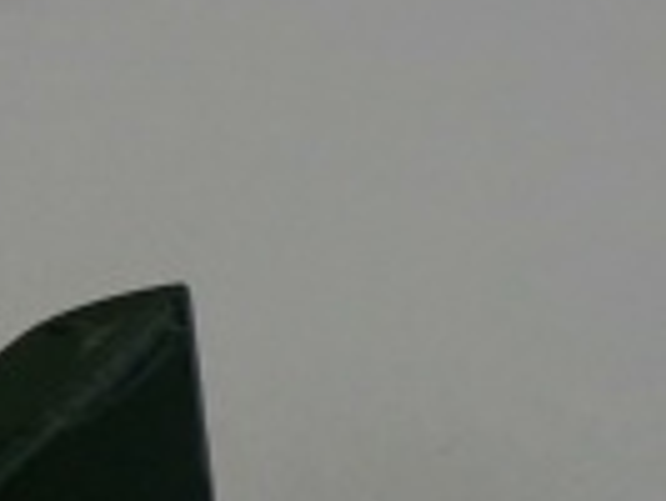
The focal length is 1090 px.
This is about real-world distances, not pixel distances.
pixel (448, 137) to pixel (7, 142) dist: 4.3 inches.
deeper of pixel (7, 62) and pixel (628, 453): Pixel (7, 62).
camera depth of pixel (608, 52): 11.2 inches.
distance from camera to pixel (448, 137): 10.6 inches.
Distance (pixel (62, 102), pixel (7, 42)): 1.4 inches.
